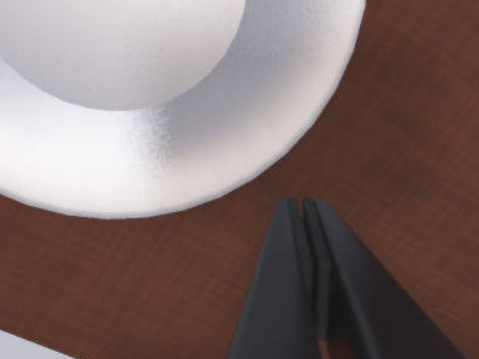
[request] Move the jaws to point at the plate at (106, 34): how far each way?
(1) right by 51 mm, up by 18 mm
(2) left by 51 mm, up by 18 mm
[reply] (2)
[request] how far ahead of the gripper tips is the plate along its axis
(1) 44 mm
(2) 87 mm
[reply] (2)
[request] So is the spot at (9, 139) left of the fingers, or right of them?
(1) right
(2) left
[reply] (2)
